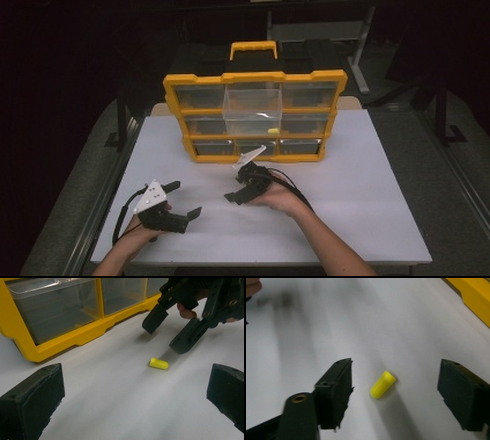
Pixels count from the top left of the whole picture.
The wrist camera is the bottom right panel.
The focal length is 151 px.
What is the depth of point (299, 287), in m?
0.228
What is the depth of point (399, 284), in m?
0.194
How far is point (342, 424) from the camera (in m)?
0.130
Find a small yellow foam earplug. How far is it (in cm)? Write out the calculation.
Position in the image: (383, 385)
Endpoints: (372, 397), (391, 374)
Apparent size = sqrt((391 - 372)^2 + (397 - 374)^2) = 30 px
True size: about 2.6 cm
Depth = focal length * true size / apparent size = 151 * 2.6 / 30 = 13.1 cm
